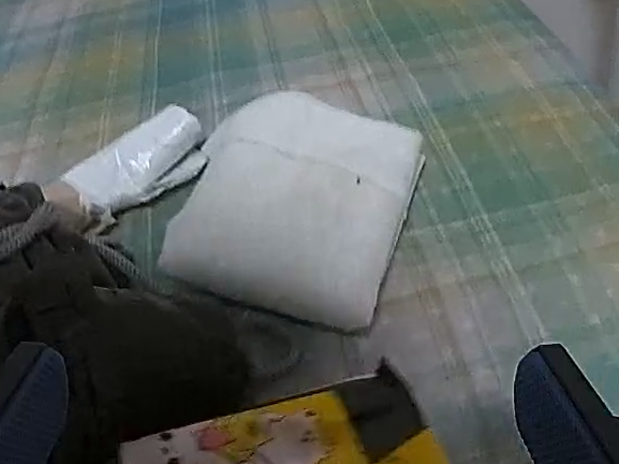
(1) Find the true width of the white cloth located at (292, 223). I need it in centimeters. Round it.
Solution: Approximately 7 cm.
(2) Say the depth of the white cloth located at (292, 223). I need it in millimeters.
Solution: It's about 208 mm away.
